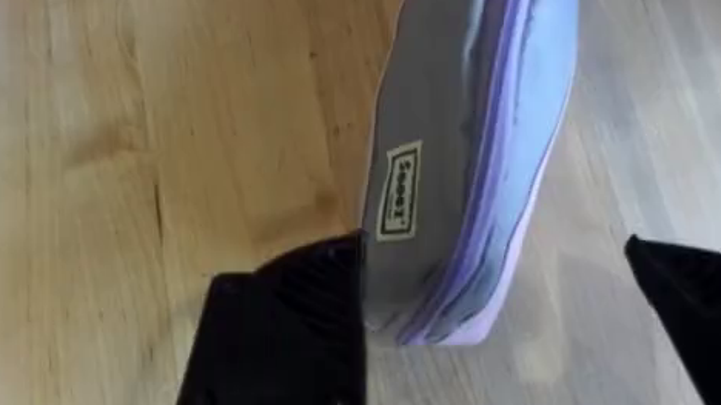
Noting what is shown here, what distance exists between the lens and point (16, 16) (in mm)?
317

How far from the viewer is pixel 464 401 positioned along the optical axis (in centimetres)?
25.9

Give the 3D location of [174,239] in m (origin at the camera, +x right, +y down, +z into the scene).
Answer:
(-0.093, 0.019, 0.283)

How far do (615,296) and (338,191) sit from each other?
145 millimetres

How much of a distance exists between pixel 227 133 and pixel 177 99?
33 mm

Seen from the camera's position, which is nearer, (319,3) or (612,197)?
(612,197)

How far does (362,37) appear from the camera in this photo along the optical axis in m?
0.31

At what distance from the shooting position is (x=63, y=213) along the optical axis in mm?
289

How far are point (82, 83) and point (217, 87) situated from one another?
0.07 meters

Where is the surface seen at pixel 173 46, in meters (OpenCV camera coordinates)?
(-0.101, -0.084, 0.309)

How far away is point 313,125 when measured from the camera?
0.967ft

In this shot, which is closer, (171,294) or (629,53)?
(171,294)

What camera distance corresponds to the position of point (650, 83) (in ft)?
0.96

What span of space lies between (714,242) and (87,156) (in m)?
0.32

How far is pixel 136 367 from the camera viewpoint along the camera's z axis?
268 millimetres

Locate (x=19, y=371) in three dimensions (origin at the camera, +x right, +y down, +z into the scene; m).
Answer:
(-0.164, 0.082, 0.270)

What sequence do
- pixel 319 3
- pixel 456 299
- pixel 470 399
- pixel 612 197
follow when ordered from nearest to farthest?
pixel 456 299, pixel 470 399, pixel 612 197, pixel 319 3

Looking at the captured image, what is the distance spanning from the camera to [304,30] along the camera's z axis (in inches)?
12.13

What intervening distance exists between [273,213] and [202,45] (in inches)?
4.02

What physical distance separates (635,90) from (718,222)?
7.8 centimetres

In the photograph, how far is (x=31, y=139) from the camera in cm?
29.9

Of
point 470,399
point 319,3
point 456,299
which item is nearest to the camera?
point 456,299

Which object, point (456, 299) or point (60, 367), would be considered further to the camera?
point (60, 367)
